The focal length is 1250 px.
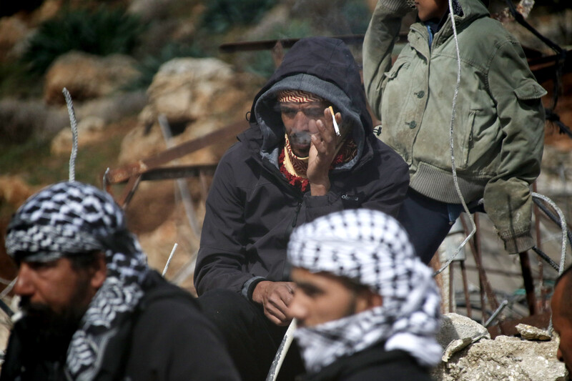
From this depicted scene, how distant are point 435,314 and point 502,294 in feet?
35.1

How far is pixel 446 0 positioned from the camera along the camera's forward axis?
22.0 ft

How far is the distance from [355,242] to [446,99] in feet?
12.2

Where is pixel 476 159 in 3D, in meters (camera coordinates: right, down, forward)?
(0.98, -0.16, 6.44)

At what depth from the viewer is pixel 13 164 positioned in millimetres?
29641

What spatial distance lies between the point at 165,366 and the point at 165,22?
117 feet

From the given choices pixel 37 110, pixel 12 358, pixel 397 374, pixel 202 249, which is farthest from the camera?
pixel 37 110

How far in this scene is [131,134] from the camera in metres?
25.9

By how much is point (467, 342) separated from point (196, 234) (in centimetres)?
1478

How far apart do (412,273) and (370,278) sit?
0.12 m

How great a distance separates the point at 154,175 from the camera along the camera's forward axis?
10937 mm

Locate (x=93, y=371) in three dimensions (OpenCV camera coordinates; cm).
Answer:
(-50, 47, 324)

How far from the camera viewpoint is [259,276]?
5.53 meters

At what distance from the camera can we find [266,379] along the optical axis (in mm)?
4930

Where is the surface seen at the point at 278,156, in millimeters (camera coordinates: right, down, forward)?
(-36, -162, 6027)

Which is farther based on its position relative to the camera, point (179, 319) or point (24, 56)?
point (24, 56)

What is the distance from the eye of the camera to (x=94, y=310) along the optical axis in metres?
3.33

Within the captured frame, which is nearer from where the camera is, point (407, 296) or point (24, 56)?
point (407, 296)

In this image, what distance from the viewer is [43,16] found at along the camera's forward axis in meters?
41.6

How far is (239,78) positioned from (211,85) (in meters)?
0.85

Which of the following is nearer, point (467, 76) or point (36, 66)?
point (467, 76)

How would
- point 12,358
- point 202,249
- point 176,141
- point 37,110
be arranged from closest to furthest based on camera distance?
point 12,358
point 202,249
point 176,141
point 37,110

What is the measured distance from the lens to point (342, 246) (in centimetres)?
295
